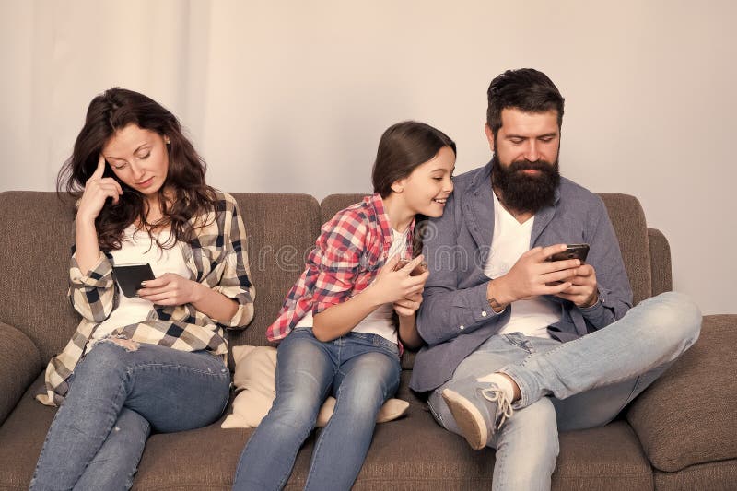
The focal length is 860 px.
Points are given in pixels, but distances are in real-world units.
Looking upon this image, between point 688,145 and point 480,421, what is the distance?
2240 mm

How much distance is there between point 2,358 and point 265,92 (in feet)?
5.34

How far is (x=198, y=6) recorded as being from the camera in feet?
11.9

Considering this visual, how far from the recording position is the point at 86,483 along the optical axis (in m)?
2.13

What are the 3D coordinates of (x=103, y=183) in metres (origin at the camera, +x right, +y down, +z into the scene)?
(-0.82, -0.19, 2.68)

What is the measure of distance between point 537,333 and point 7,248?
5.74 feet

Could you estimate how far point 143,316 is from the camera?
2662 millimetres

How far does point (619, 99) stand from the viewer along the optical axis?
3.73 metres

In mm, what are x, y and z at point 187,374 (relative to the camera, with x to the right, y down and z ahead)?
(-513, 365, 2445)

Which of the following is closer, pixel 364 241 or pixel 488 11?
pixel 364 241

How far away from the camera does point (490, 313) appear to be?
2498 millimetres

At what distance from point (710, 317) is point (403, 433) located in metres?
1.18

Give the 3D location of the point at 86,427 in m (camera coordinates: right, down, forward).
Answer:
(-0.72, 0.46, 2.19)

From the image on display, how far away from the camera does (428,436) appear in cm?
238

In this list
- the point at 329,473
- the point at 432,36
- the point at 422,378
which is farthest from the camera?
the point at 432,36

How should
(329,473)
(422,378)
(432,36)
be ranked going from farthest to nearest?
(432,36)
(422,378)
(329,473)

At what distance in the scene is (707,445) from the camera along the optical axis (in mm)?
2258

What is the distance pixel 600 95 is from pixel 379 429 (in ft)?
6.47

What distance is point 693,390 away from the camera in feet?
7.87

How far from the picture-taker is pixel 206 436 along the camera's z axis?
7.88 feet

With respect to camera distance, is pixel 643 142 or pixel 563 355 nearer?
pixel 563 355

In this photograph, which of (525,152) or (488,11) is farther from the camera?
(488,11)

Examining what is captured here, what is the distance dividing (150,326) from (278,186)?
4.20 ft
